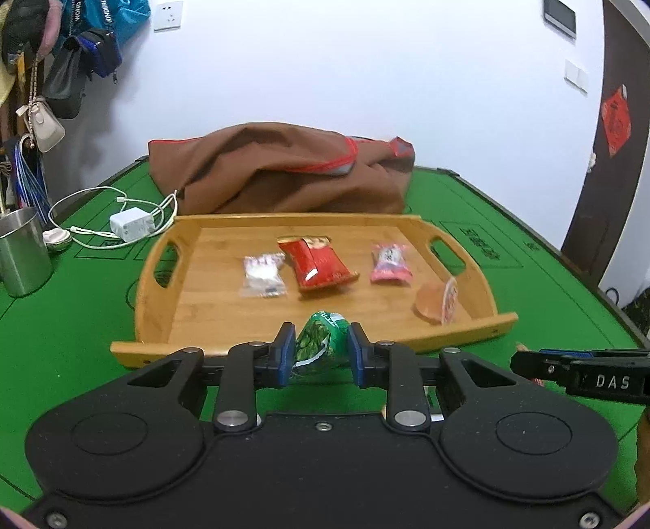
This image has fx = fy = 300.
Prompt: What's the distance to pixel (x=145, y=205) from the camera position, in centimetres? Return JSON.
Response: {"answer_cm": 49.6}

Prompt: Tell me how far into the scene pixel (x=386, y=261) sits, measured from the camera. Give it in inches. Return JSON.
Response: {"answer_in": 13.3}

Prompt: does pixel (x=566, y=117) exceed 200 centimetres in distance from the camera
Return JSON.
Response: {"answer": false}

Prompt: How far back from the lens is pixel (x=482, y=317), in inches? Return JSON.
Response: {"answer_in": 11.1}

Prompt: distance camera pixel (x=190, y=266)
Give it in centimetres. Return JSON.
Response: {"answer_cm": 32.9}

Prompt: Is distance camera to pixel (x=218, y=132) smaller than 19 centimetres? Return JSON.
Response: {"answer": false}

